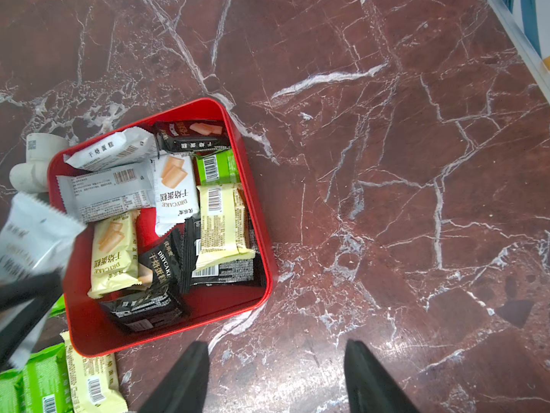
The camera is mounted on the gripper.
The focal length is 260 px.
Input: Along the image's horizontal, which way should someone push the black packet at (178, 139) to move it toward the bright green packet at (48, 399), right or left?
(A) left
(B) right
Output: (A) left
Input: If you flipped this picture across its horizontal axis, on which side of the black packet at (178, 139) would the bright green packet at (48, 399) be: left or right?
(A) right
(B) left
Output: (B) left
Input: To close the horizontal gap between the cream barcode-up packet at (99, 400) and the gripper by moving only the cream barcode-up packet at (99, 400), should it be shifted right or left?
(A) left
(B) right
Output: (B) right
